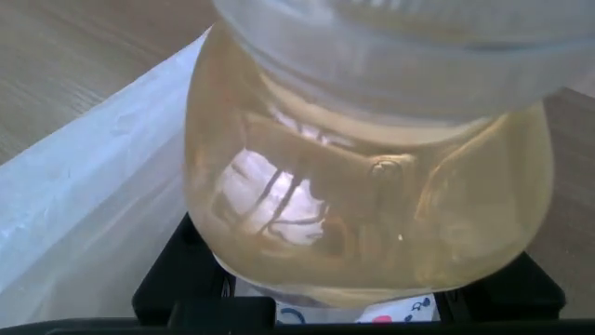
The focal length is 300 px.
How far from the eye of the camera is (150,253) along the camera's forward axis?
0.653 feet

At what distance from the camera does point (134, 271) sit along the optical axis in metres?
0.194
